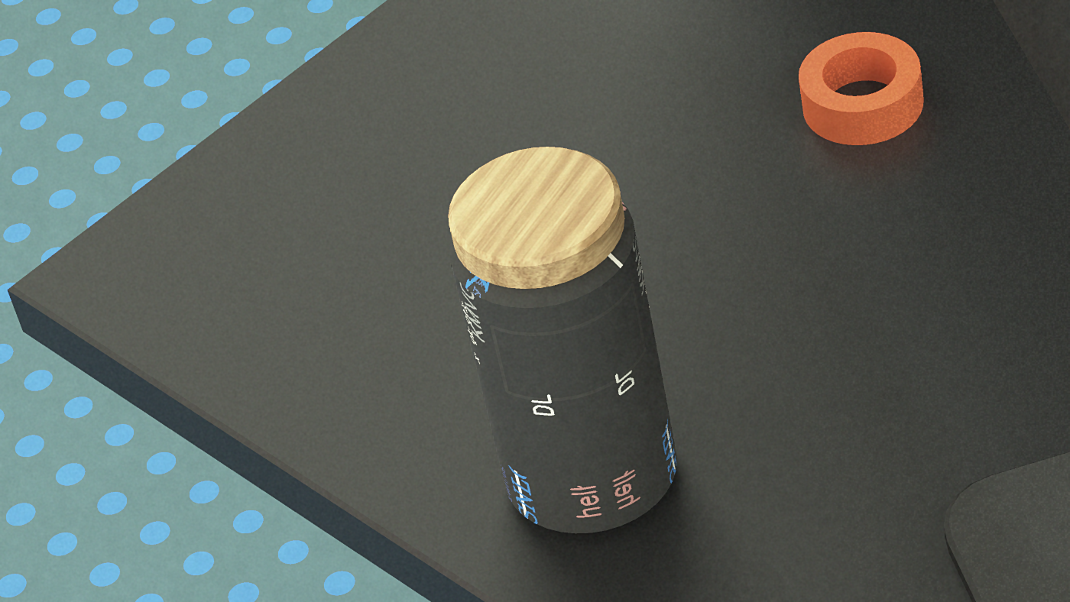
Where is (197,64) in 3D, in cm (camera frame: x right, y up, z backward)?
(-31.5, 22.1, -297.7)

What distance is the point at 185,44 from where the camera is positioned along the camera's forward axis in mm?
3002

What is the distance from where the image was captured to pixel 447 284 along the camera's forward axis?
1347mm

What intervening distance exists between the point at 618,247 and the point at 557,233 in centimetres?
2.7

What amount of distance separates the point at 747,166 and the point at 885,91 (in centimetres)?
6.7

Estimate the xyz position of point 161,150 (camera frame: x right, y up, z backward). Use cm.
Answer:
(-33.9, 13.7, -289.7)

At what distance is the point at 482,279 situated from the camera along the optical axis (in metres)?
1.150

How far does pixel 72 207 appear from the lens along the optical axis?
286.0 centimetres

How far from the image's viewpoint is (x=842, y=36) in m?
1.392

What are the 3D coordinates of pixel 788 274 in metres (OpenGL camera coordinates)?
(0.105, 0.011, -1.319)

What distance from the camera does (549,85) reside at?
1429 mm

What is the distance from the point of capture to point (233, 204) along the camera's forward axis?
1.405m

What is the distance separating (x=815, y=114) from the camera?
137.0cm

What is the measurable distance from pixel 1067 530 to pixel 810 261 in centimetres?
19.0

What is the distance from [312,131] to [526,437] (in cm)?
28.6

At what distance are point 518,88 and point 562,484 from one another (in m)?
0.278

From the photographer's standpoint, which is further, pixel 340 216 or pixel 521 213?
pixel 340 216

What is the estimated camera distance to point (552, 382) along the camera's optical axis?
46.01 inches

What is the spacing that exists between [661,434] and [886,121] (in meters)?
0.217

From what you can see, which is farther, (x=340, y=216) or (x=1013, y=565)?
(x=340, y=216)
